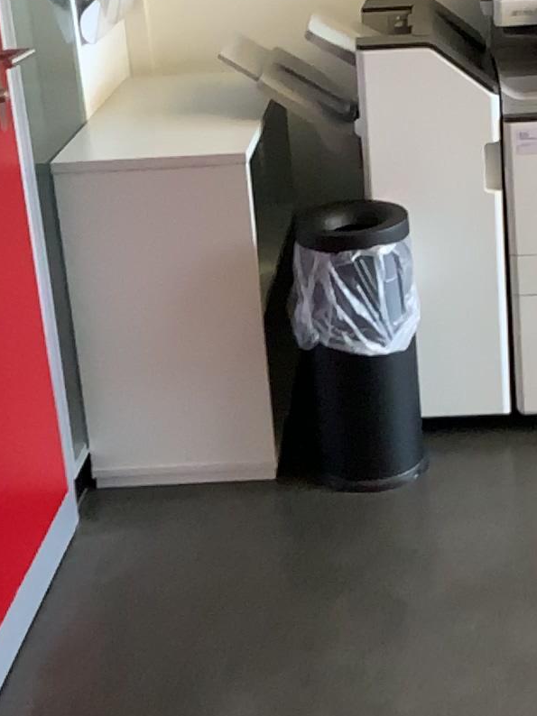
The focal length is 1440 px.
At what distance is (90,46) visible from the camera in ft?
12.3

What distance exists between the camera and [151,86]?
370cm

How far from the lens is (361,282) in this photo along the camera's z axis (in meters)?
3.07

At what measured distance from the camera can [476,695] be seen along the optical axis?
2.54m

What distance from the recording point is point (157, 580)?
2.99 m

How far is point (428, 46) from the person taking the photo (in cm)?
317

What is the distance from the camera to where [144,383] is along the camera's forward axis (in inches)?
128

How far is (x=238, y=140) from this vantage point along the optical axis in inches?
121
